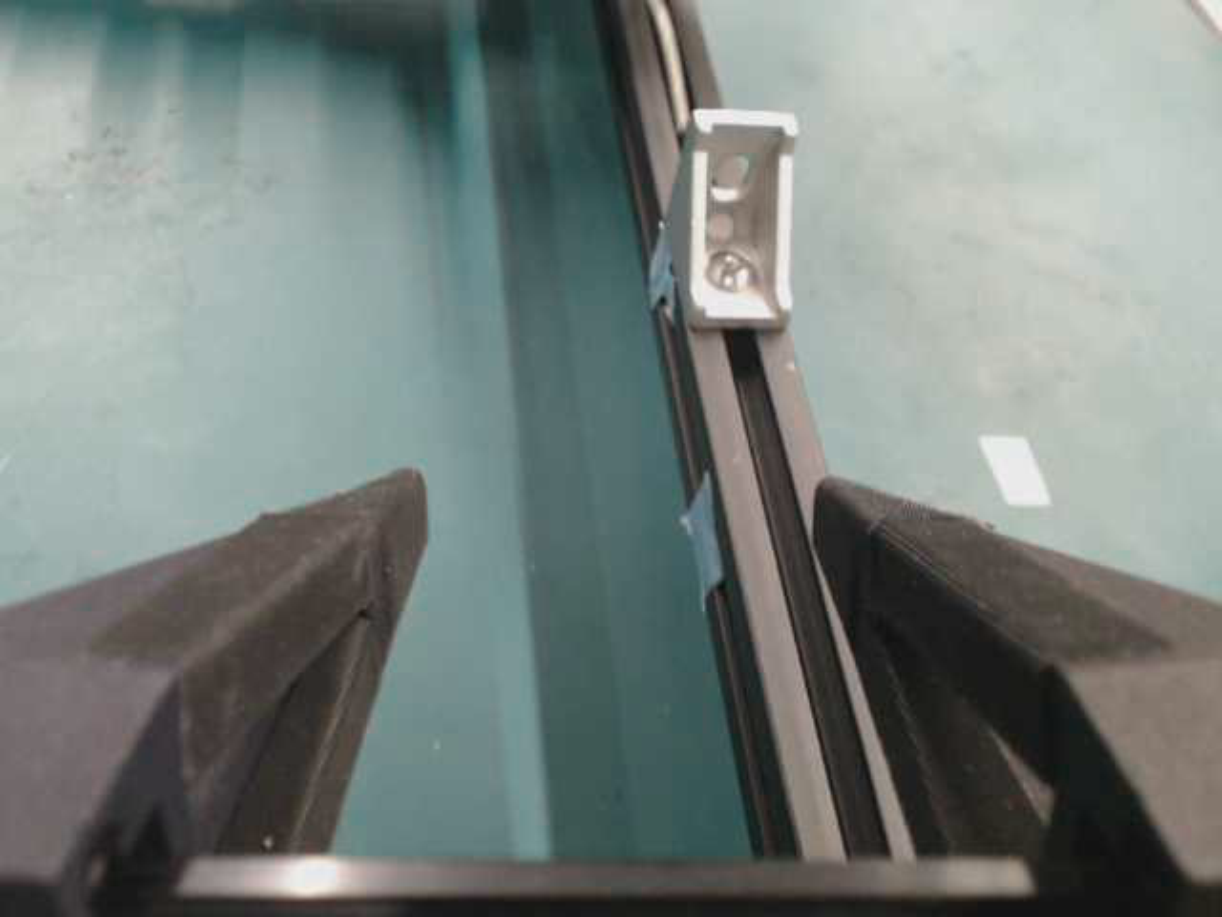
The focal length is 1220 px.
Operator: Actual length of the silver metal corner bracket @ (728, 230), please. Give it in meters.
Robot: 0.039 metres
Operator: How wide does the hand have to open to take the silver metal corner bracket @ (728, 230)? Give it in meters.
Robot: 0.023 metres
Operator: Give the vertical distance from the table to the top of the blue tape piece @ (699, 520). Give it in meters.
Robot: 0.029 metres
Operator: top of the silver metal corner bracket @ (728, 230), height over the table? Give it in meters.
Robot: 0.063 metres
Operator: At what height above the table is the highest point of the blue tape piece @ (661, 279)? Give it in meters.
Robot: 0.034 metres
